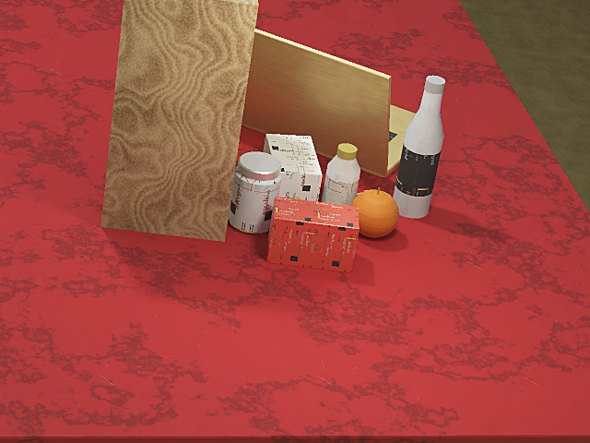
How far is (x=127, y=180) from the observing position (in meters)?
2.664

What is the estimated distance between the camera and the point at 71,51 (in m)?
3.200

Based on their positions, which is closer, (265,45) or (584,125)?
(265,45)

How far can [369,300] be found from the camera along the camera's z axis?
8.645 ft

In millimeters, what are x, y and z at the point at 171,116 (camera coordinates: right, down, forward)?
(-178, -152, 2610)

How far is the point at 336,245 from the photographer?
2.668 m

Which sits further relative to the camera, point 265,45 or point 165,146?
point 265,45

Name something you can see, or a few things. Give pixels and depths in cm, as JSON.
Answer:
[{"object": "bottle", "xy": [342, 176], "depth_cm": 278.0}, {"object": "box", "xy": [312, 234], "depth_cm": 265.9}]

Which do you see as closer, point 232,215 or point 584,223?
point 232,215

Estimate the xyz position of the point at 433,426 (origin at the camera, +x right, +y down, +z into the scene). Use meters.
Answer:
(0.184, 0.272, 2.391)

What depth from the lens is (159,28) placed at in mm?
2539

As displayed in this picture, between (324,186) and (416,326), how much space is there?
0.330 metres

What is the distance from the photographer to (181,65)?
2.568 metres

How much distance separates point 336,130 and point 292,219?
0.331 m

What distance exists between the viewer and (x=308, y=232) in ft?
8.716

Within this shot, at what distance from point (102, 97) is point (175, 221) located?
447 millimetres

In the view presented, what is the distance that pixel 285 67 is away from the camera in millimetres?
2897

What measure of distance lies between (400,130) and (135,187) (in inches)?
23.70
